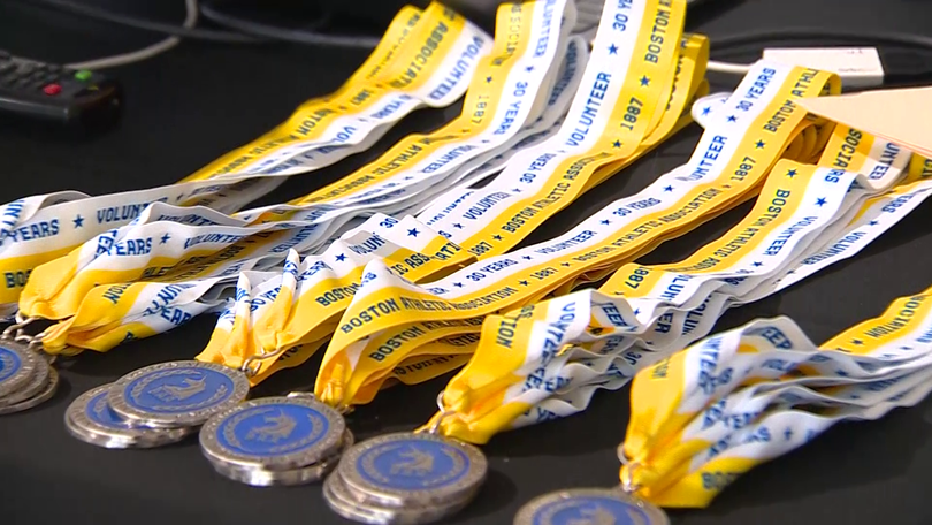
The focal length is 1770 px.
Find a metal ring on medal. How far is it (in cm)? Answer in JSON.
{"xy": [413, 470], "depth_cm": 72.5}
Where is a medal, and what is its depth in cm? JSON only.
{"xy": [275, 440], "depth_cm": 74.3}
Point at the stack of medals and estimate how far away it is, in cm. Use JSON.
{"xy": [154, 404], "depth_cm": 77.0}
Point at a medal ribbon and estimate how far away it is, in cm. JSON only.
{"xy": [579, 248], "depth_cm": 92.8}
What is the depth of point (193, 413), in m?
0.764
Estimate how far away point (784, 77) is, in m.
1.123
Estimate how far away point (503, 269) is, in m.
0.887
